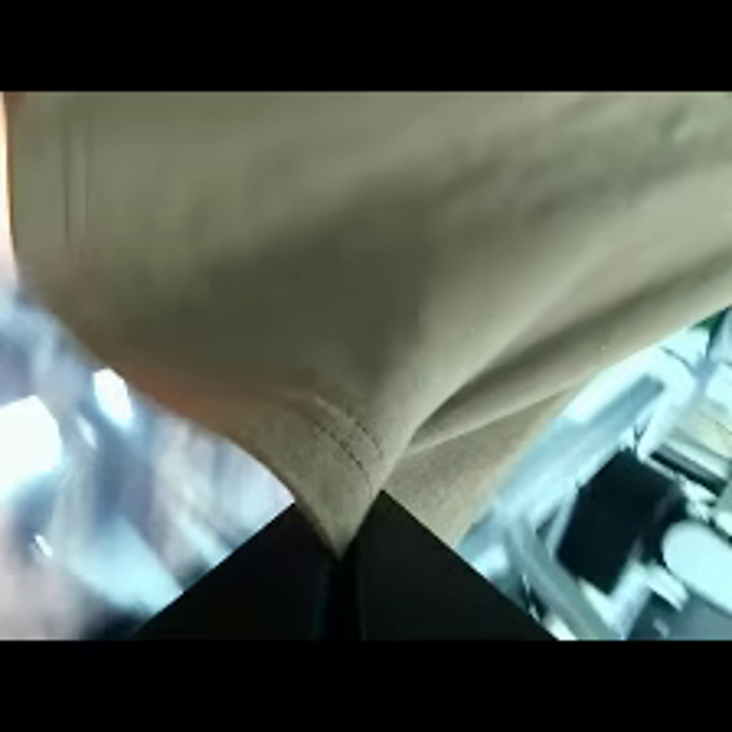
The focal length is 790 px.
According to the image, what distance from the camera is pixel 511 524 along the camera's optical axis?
662 millimetres

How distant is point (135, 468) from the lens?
0.30m

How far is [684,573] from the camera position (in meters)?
0.72

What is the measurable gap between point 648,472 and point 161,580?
56.6 centimetres

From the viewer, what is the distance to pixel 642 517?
741 millimetres

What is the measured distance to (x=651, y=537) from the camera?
0.74 m

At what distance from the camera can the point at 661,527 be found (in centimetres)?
74.2

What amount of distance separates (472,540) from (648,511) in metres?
0.21

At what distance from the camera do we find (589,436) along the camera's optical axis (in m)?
0.76

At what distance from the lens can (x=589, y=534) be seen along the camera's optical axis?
780 mm

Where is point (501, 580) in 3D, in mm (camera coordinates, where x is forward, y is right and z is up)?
(706, 144, -181)

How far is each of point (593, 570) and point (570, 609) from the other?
20.6 cm

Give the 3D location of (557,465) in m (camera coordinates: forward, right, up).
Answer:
(0.720, 0.198, -0.080)

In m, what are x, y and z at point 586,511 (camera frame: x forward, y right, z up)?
(0.775, 0.242, -0.131)

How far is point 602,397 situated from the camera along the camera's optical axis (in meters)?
0.73

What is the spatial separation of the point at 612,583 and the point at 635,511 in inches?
3.28
